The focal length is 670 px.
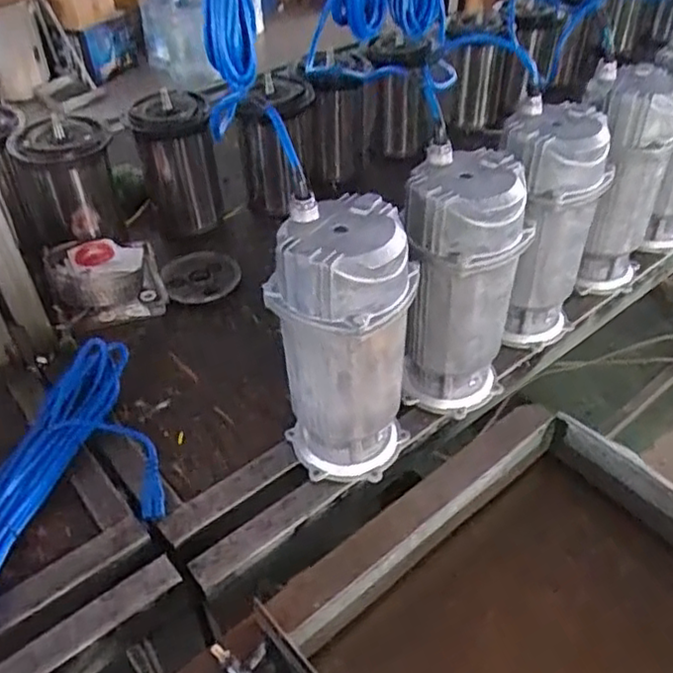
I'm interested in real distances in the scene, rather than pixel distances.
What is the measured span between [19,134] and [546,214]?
0.78 m

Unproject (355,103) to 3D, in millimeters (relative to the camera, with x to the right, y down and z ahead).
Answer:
(34, -411, 1175)

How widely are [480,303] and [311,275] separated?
0.22 m

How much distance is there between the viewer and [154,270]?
40.56 inches

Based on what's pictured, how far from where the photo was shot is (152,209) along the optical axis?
3.817ft

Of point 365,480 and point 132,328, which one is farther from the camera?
point 132,328

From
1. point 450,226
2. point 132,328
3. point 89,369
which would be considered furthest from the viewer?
point 132,328

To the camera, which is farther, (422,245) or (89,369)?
(89,369)

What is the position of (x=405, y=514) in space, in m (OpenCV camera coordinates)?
(0.074, 0.192, 0.721)

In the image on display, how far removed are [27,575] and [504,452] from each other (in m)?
0.54

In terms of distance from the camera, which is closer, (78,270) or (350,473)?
(350,473)

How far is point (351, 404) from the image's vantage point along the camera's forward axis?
67.2 cm

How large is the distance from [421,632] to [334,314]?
1.329 ft

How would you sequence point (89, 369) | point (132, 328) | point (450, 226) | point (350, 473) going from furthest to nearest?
point (132, 328)
point (89, 369)
point (350, 473)
point (450, 226)

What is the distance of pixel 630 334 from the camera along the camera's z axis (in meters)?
2.10

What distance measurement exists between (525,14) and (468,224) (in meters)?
0.93

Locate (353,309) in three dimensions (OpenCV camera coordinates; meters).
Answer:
(0.015, -0.024, 0.584)

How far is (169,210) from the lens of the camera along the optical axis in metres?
1.17

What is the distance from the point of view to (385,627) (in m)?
0.75

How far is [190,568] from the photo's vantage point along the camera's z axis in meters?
0.69

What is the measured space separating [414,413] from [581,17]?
3.889 feet

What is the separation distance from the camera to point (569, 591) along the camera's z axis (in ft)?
2.56

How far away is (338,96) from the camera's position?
1.13 m
